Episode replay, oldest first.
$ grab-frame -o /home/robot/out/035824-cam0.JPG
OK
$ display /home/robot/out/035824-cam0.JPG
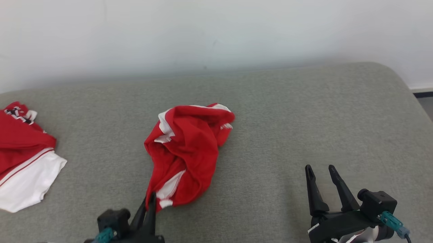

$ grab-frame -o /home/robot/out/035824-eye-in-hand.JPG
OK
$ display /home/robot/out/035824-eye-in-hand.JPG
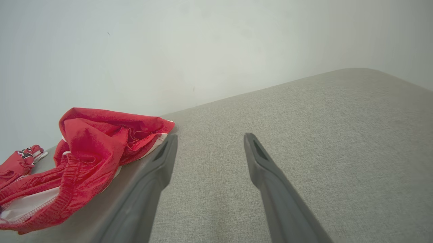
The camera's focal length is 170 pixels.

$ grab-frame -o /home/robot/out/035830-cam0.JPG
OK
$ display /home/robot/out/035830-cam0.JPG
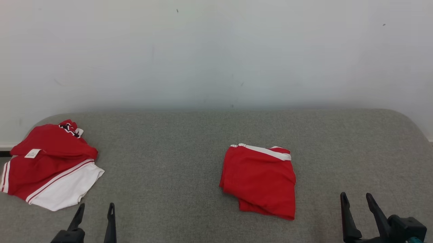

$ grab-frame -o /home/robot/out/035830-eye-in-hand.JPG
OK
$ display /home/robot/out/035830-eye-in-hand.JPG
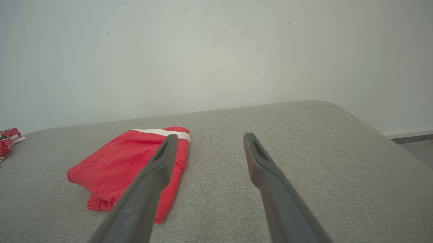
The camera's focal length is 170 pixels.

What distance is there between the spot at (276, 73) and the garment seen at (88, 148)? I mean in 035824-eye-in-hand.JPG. 53.6 cm
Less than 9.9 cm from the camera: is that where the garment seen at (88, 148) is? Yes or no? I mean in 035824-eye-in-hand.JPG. No
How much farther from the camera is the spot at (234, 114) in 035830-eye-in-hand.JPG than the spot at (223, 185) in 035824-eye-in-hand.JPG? 22.4 cm
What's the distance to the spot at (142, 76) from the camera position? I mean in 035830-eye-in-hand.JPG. 58.2 cm
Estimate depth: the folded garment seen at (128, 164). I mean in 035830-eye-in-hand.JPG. 25.2 cm
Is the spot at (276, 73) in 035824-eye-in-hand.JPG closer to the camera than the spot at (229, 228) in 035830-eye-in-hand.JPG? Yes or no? No
